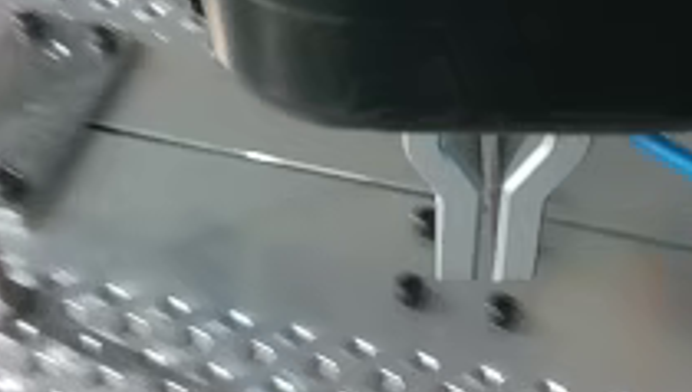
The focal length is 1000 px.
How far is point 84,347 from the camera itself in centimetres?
31.1

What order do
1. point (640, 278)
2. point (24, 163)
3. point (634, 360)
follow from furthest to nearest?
point (24, 163)
point (640, 278)
point (634, 360)

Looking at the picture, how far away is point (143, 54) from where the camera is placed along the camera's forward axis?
1.319ft

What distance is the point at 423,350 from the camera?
310 mm

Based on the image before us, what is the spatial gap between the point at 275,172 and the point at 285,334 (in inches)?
2.74

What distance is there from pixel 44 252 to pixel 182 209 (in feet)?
0.152

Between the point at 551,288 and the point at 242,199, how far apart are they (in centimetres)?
11.1

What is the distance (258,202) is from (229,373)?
6.9 cm

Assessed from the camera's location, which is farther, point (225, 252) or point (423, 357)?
point (225, 252)

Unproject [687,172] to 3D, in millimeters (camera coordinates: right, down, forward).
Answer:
(126, -9, 362)

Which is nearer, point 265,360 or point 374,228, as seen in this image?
point 265,360

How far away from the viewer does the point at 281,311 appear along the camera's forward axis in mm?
320

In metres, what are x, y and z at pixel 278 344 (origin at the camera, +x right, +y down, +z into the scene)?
(-0.021, 0.046, 0.312)

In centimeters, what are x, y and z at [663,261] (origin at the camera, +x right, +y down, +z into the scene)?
(10.8, 2.2, 33.5)

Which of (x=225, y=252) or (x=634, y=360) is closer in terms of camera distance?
(x=634, y=360)

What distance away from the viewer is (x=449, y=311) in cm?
32.1

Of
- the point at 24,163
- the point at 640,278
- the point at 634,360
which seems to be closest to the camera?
the point at 634,360

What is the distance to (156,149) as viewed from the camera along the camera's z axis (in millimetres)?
368

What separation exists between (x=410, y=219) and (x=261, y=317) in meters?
0.064

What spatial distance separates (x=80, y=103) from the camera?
1.234 ft

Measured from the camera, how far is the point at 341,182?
358 millimetres

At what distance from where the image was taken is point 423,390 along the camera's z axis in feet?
0.985

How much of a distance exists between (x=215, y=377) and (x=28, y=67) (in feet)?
0.509
